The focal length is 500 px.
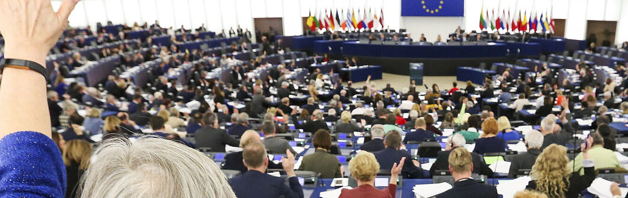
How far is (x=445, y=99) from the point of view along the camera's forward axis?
1578 cm

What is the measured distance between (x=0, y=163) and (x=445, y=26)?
30.1 metres

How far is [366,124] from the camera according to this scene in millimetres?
11050

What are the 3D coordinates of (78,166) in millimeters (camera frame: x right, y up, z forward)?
(-2253, -670, 5457)

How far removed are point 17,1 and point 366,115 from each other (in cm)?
1006

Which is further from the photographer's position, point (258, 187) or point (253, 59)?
point (253, 59)

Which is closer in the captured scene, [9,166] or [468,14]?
[9,166]

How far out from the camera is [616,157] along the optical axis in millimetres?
5374

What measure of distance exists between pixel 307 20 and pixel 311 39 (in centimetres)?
285

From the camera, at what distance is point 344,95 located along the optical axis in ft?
52.8

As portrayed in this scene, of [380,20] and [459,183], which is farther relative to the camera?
[380,20]

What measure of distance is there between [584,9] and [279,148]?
89.6 feet

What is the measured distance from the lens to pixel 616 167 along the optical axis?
5301 millimetres

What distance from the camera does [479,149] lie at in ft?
22.3

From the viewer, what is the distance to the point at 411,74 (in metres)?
22.4

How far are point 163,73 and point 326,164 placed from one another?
13298mm

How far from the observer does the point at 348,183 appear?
5.28m

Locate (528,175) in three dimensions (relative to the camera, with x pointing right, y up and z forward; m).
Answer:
(2.53, -0.90, 5.49)

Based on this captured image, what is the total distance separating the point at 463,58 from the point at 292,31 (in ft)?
45.7

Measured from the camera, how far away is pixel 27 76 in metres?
1.23

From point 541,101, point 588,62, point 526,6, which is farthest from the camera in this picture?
point 526,6

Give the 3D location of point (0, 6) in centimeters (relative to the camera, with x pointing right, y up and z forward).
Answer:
(-67, 20, 127)

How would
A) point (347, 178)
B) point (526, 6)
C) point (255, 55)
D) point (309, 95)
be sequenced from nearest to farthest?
point (347, 178) → point (309, 95) → point (255, 55) → point (526, 6)
